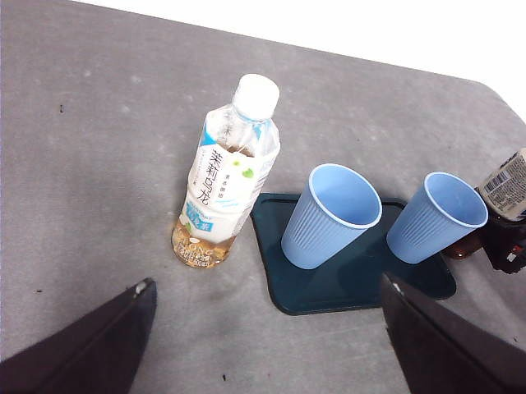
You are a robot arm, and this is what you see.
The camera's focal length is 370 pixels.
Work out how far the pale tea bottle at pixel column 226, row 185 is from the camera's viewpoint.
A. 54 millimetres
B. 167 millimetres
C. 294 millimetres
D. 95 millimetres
C
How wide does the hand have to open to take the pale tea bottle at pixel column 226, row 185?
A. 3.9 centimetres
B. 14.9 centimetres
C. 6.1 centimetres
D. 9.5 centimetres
C
